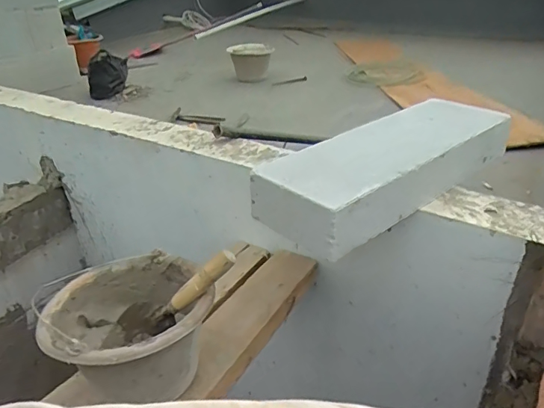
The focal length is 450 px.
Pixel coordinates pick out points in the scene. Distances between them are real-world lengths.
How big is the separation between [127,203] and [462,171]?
900 millimetres

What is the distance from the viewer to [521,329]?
2.657 ft

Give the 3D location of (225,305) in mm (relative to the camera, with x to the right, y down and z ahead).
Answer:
(-93, 202, 903)

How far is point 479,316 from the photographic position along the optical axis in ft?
2.825

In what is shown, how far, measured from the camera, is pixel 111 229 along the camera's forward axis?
1.374 meters

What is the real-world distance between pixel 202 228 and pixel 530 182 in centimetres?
92.4

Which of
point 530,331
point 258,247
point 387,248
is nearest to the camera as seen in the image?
point 530,331

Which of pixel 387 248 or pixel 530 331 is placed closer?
pixel 530 331

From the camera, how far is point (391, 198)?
745 millimetres

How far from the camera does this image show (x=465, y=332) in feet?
3.008

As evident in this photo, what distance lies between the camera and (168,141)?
1.142 m

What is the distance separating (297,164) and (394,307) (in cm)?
42.2

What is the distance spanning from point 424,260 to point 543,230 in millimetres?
214

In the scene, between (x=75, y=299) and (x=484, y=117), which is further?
(x=484, y=117)

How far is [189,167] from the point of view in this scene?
111.3 centimetres

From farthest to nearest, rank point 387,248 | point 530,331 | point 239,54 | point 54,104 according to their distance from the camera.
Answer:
point 239,54
point 54,104
point 387,248
point 530,331

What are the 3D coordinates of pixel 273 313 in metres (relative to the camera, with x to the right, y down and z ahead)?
(0.004, 0.208, 0.861)

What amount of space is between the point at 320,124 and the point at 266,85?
1.401 ft

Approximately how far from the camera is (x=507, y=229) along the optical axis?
30.64 inches

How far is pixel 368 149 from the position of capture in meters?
0.830

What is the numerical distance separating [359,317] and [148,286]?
1.597ft

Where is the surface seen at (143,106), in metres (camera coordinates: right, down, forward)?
(-0.590, -0.446, 2.070)

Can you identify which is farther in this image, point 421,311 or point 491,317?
point 421,311
